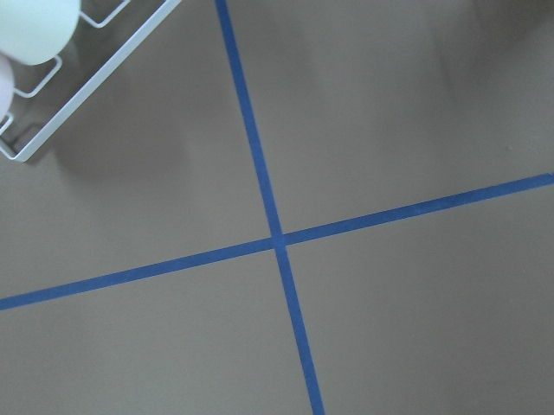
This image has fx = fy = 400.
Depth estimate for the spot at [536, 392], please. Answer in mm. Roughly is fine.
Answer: 330 millimeters
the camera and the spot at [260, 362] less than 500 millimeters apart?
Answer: yes
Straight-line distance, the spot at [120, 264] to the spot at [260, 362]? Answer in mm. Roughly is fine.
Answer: 148 millimeters
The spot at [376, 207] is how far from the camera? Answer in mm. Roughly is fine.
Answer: 341 millimeters
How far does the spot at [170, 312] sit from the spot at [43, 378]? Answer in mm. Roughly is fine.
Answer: 127 millimeters
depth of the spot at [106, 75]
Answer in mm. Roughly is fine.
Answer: 355 millimeters
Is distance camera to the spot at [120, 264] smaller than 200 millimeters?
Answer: no
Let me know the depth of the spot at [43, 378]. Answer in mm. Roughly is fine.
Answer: 352 millimeters
